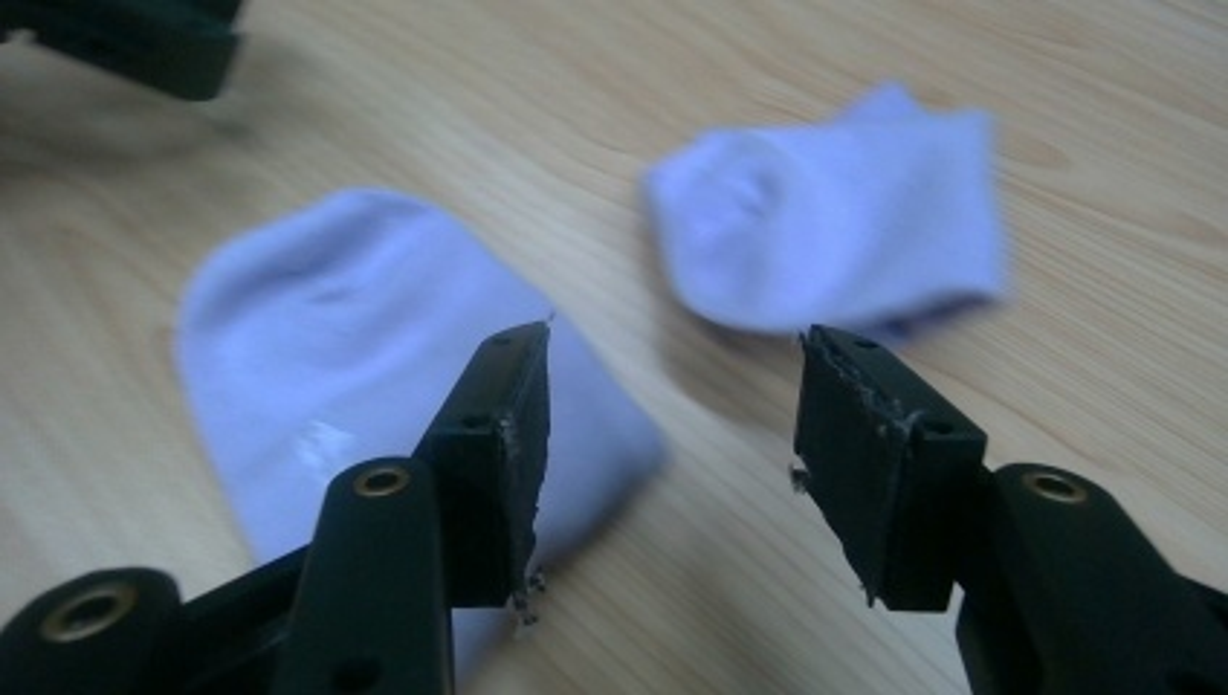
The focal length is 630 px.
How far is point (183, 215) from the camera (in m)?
0.182
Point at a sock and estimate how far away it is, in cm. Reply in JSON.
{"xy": [829, 224], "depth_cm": 16.2}
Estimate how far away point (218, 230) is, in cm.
18.0
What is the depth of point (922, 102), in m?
0.215
